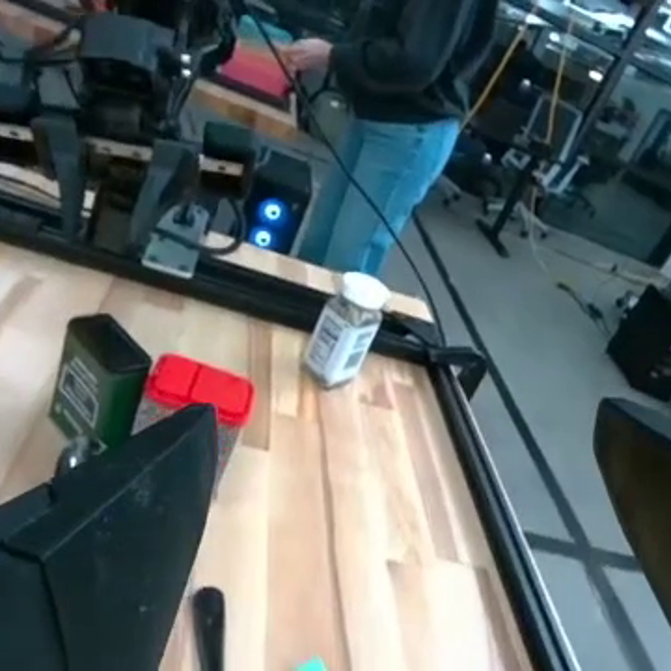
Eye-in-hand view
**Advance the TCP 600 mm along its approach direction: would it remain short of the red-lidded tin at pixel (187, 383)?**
No.

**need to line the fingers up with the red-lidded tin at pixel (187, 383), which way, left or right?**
It's left for the red-lidded tin at pixel (187, 383).

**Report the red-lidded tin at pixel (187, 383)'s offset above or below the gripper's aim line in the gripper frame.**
Go 107 mm down.

